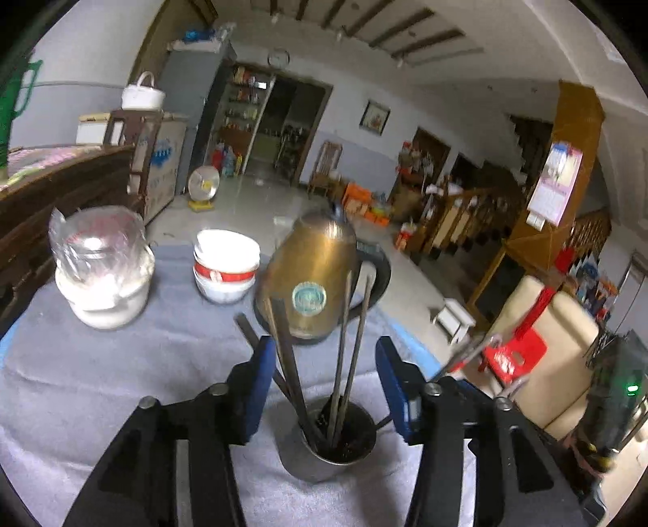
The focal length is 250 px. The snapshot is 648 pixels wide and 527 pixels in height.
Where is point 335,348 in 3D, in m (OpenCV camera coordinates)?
(0.022, 0.127, 0.441)

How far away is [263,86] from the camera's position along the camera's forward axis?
3.234m

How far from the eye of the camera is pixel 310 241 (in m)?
0.353

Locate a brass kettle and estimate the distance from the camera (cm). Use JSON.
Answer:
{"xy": [311, 275], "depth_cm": 36.0}

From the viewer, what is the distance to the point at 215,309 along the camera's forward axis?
0.412 metres

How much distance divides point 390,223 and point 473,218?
1.705 metres

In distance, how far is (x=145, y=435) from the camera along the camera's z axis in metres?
0.049

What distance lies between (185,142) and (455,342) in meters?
3.100

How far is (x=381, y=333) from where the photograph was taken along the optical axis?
0.524 metres

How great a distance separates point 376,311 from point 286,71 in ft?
14.339

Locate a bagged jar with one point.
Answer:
(99,264)

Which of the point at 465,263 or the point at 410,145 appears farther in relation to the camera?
the point at 410,145

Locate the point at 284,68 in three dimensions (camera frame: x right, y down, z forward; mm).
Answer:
(-643, -3488, 3020)

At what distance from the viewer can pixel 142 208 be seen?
1.074 meters

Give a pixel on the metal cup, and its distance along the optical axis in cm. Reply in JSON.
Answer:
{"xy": [332, 446], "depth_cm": 20.6}

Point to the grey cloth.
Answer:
(101,385)

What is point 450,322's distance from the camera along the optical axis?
1.738 meters

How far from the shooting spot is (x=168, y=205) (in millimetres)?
2025

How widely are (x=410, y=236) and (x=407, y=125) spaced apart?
2565 millimetres

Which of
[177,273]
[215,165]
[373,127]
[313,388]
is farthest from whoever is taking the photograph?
[373,127]
